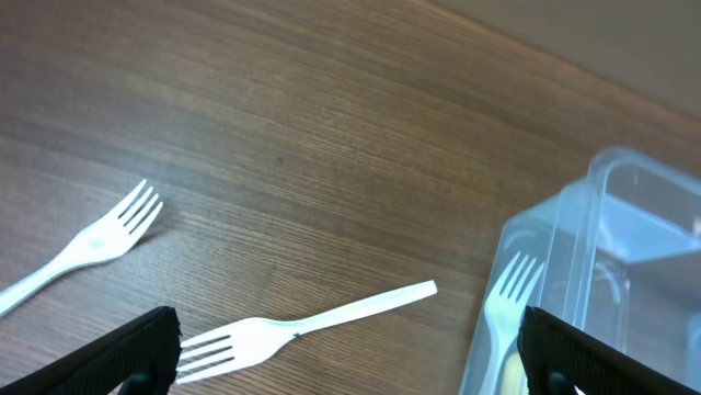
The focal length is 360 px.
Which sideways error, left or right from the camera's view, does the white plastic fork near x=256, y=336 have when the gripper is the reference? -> left
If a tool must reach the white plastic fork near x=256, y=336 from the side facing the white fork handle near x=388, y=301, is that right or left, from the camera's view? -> right
